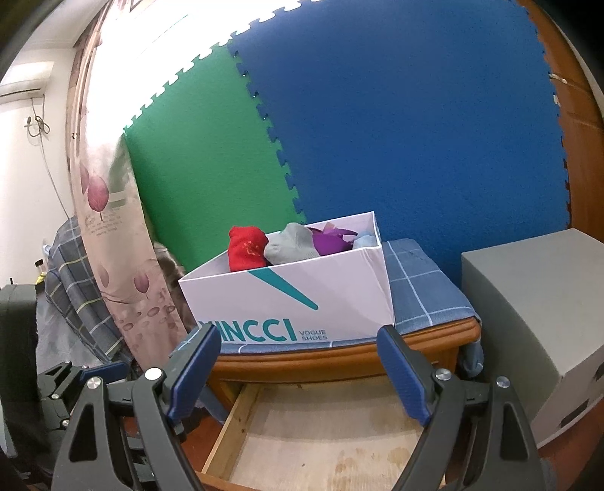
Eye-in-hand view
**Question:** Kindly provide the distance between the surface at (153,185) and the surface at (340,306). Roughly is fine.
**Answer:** approximately 88 cm

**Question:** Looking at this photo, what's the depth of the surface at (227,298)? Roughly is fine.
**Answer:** approximately 30 cm

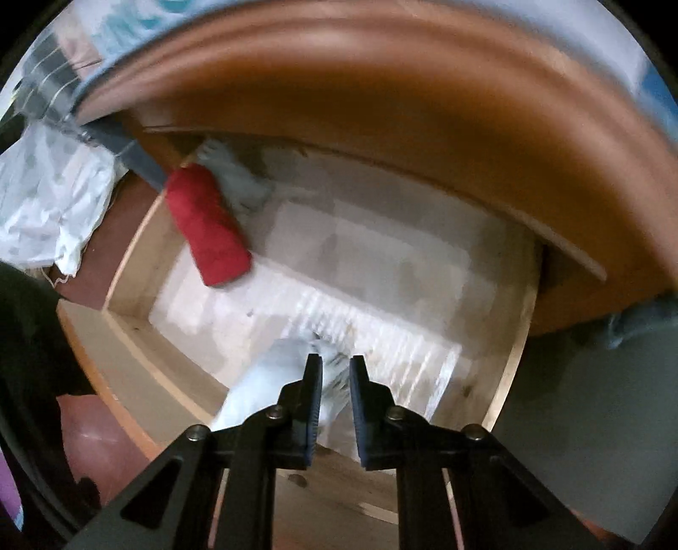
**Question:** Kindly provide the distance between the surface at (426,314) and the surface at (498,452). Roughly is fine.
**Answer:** approximately 17 cm

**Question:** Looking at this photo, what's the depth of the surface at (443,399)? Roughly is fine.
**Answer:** approximately 20 cm

